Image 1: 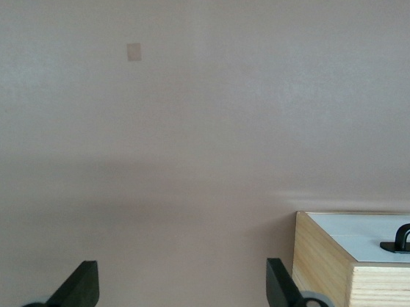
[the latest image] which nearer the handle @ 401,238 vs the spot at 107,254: the handle @ 401,238
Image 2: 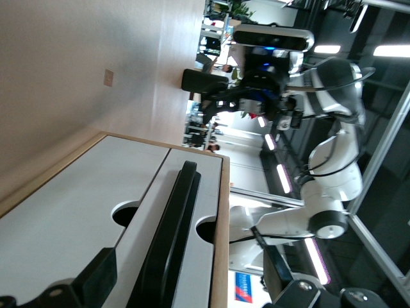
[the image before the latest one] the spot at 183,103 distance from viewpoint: 503 mm
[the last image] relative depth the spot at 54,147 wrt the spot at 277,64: -131 mm
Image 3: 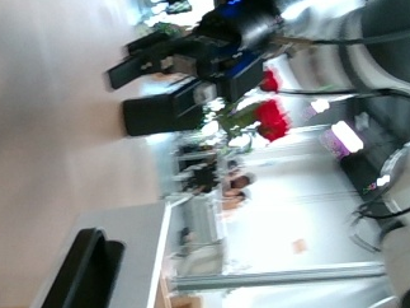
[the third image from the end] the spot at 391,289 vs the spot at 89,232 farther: the spot at 89,232
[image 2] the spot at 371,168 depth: 1450 mm
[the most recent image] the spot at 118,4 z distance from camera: 1341 mm
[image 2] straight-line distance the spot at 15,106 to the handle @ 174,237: 178 mm
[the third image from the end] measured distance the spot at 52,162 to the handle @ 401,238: 567 mm
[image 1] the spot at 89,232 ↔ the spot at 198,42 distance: 403 mm
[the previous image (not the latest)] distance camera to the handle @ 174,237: 185 mm
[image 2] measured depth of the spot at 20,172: 236 mm
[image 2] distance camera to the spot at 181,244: 209 mm
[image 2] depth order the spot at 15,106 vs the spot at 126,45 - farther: the spot at 126,45
